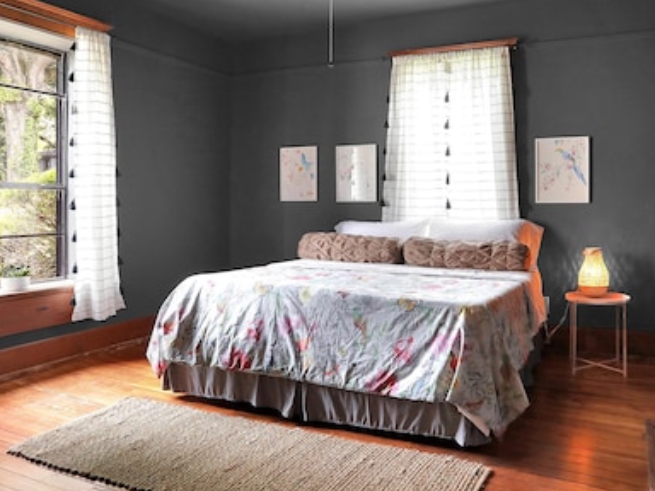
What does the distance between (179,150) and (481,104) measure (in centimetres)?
272

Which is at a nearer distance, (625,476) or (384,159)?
(625,476)

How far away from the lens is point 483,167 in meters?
4.37

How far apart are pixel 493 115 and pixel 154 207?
2.95m

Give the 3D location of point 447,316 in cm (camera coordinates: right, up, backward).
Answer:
(57, -33, -261)

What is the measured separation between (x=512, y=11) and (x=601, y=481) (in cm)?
352

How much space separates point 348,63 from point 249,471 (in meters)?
3.68

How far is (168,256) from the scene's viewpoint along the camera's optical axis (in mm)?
5189

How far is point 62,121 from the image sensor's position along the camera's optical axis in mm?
4440

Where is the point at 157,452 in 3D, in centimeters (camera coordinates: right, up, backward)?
(-75, -94, -277)

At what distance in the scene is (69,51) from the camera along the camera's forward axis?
14.4 ft

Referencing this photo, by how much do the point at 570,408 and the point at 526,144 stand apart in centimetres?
212

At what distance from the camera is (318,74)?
5245 millimetres

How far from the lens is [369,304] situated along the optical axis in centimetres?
284

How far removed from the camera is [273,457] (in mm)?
2651

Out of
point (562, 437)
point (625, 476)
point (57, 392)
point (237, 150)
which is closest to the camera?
point (625, 476)

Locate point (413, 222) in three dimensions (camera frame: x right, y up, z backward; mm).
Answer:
(715, 193, -4555)

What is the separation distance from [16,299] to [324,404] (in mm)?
2279

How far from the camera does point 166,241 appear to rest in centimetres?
516

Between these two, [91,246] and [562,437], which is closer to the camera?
[562,437]

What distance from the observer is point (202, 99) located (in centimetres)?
546

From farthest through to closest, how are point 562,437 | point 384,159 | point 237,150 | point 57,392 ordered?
point 237,150, point 384,159, point 57,392, point 562,437

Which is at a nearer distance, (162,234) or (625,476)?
(625,476)
